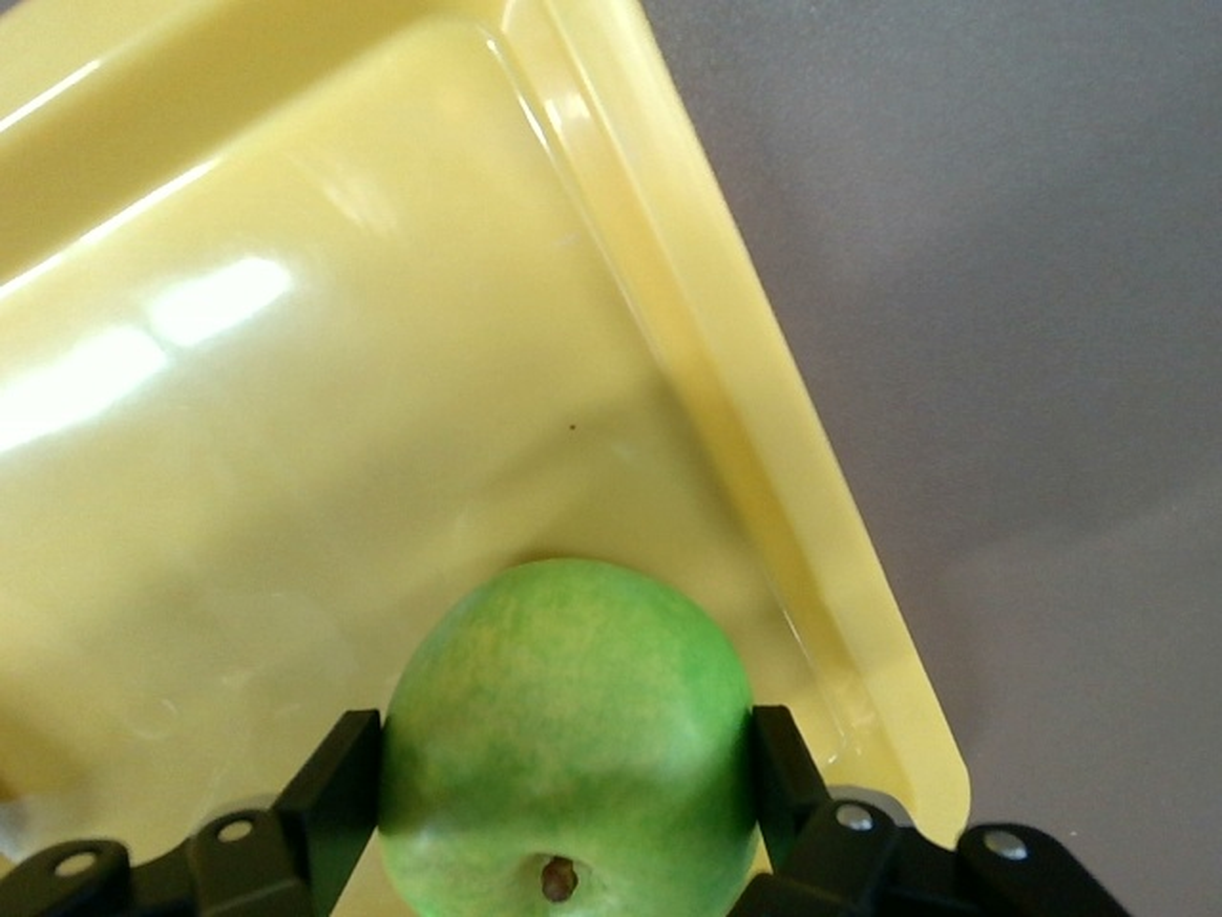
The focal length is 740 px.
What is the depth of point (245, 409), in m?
0.167
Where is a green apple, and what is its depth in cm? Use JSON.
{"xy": [568, 744], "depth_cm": 13.1}
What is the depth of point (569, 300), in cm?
15.8
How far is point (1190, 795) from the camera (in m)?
0.228
